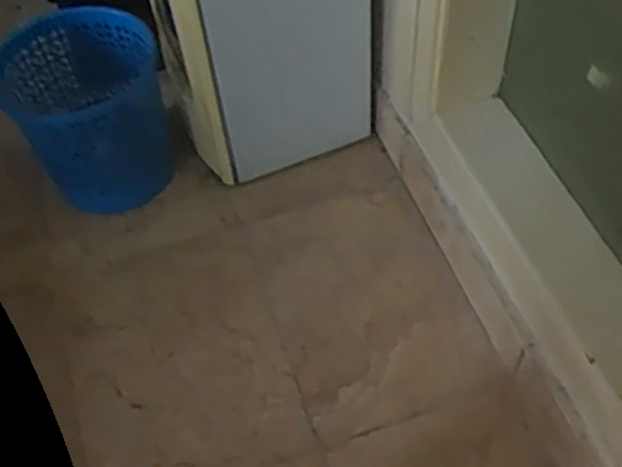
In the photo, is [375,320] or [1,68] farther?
[1,68]

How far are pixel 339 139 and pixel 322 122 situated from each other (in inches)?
1.70

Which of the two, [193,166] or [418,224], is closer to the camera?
[418,224]

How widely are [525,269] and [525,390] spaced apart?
0.160m

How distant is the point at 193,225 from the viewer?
125.5 centimetres

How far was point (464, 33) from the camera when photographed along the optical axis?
1.068 meters

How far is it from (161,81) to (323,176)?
1.061 ft

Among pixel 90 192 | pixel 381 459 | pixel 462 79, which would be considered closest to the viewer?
pixel 381 459

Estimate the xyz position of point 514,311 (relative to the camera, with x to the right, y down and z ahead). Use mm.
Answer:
(271, 104, 990)

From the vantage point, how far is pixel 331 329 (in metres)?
1.104

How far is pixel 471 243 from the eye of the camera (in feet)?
3.482

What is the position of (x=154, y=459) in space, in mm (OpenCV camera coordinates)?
(-210, 303, 1003)

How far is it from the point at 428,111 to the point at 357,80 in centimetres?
17.1

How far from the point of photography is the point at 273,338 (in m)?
1.106

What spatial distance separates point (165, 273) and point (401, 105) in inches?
18.38

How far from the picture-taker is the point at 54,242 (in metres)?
1.225

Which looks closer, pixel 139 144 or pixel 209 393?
pixel 209 393

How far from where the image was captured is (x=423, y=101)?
1157 mm

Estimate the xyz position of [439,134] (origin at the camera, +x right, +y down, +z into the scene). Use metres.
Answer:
(0.197, -0.152, 1.144)

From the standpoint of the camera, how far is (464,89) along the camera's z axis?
1.109m

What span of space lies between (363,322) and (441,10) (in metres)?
0.467

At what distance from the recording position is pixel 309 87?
1277 millimetres

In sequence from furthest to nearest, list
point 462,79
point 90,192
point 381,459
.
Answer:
point 90,192
point 462,79
point 381,459
